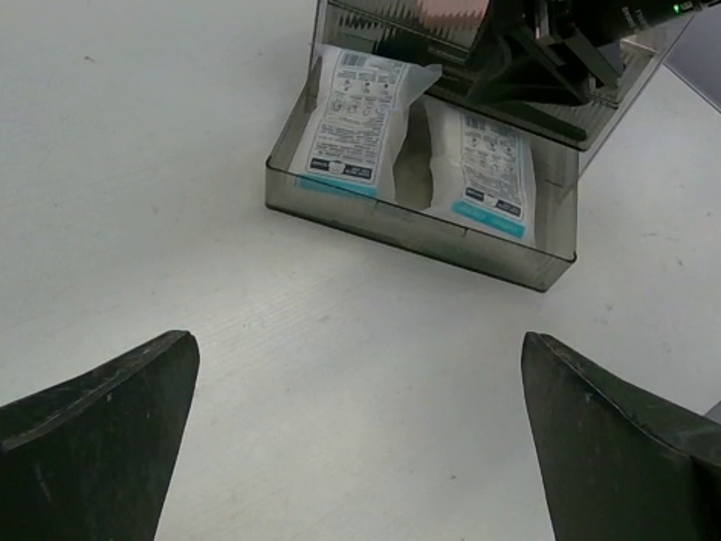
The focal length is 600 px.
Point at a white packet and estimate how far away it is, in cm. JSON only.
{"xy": [350, 145], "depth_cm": 45.0}
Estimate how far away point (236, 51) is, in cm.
56.6
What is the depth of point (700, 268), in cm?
53.7
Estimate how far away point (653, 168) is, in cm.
59.9
